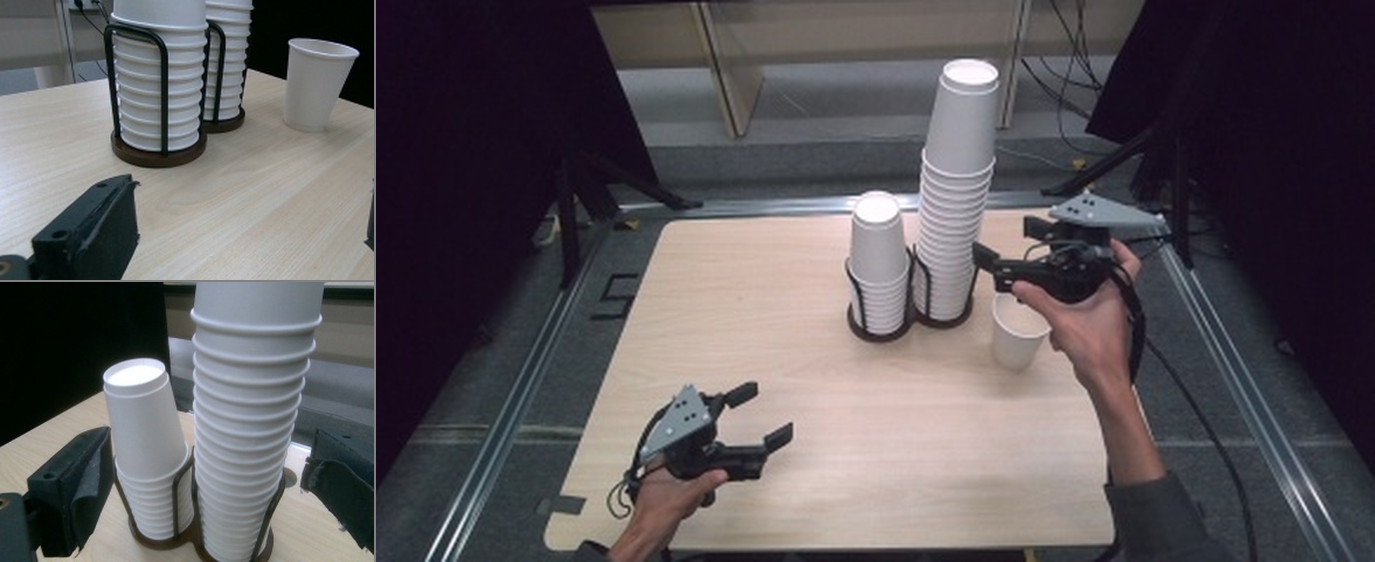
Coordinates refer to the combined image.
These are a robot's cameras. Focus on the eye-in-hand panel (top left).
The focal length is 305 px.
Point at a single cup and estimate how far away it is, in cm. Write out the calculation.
Pixel: (317, 84)
Endpoints: (314, 133), (324, 41)
Apparent size = sqrt((324 - 314)^2 + (133 - 41)^2) = 93 px
True size ≈ 12.6 cm
Distance = focal length * true size / apparent size = 305 * 12.6 / 93 = 41.3 cm
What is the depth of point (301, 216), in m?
0.27
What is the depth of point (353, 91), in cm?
69.1
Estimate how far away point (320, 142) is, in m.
0.39
